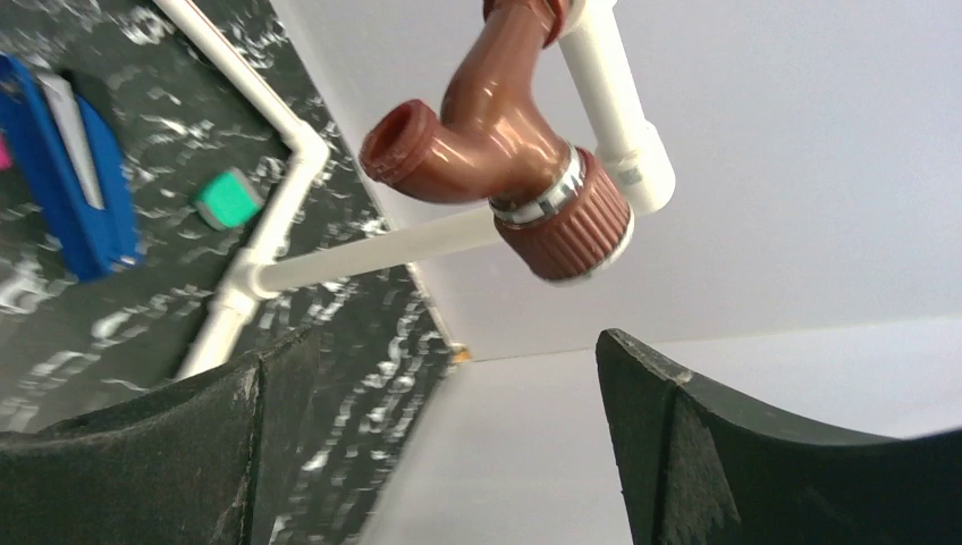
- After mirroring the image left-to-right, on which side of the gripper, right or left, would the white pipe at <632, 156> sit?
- left
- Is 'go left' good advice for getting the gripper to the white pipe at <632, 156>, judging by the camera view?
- no
